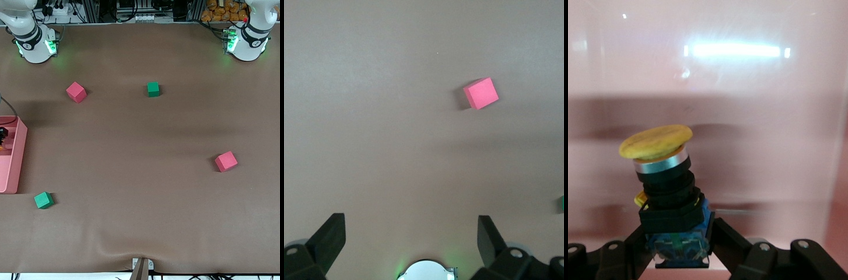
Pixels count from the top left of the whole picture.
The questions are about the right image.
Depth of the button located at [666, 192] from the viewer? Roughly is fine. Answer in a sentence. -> It's 11 centimetres away.
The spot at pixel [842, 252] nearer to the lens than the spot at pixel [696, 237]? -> no
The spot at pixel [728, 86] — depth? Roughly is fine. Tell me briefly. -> Maybe 15 centimetres.
